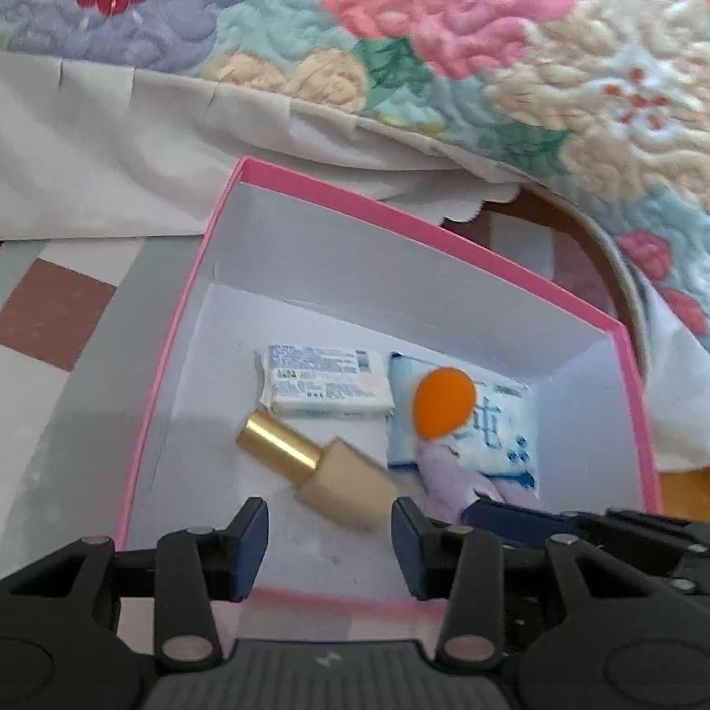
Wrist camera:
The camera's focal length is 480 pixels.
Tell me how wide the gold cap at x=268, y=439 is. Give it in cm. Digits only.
2.4
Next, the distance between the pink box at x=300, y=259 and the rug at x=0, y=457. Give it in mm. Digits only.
207
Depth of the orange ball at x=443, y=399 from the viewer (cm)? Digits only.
28.1
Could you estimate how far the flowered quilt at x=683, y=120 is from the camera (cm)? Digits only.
16.9
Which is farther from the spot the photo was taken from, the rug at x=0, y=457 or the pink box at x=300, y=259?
pink box
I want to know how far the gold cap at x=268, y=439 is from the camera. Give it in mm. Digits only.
247
